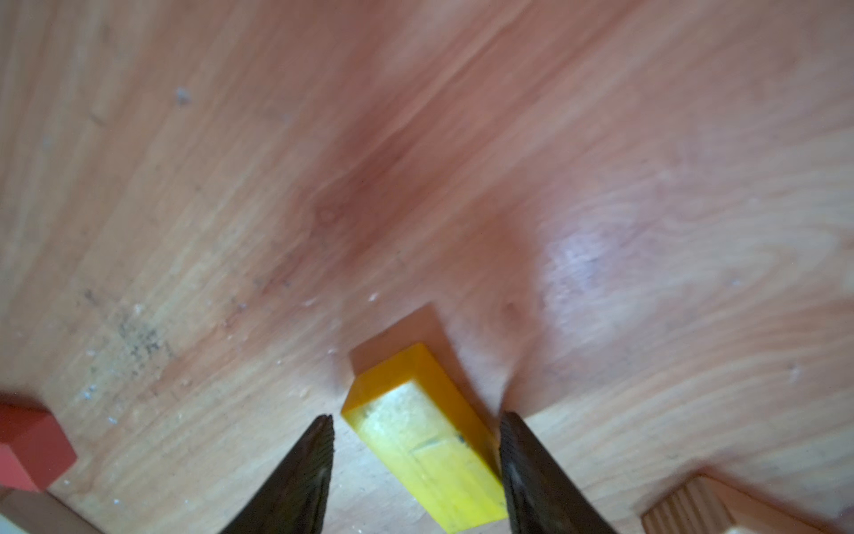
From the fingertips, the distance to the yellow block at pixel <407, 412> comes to 1.3 cm.
